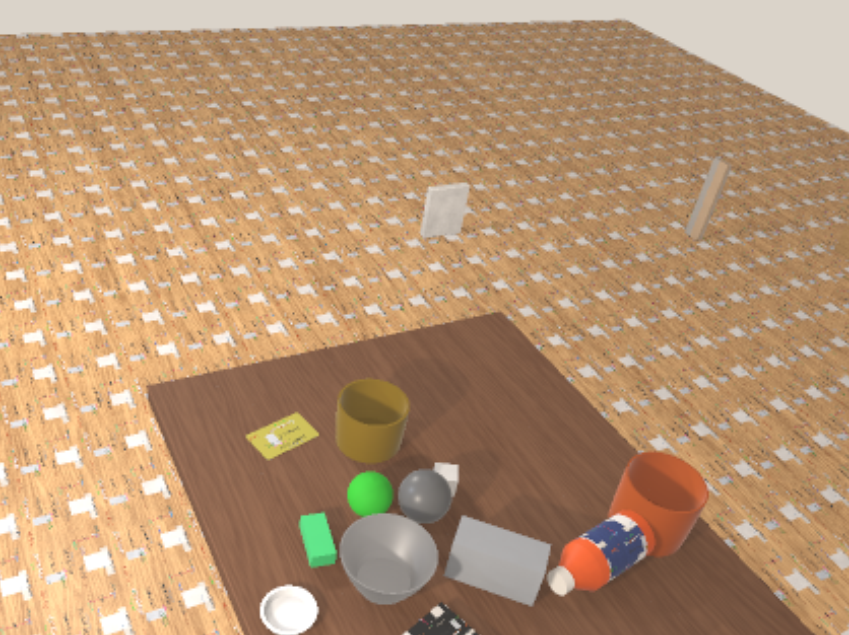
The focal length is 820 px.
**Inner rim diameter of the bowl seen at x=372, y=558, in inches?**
4.2 inches

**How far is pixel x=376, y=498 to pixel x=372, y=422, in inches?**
7.2 inches

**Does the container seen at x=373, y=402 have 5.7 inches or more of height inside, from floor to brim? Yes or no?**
no

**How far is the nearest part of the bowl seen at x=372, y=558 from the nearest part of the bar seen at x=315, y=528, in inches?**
0.7 inches

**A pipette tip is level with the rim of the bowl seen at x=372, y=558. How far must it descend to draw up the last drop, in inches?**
2.0 inches

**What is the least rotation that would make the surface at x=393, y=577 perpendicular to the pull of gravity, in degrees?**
0 deg

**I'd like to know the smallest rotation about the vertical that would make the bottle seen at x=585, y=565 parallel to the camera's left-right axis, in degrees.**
39 deg

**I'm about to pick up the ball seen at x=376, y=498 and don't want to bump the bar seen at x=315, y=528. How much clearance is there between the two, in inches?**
1.3 inches

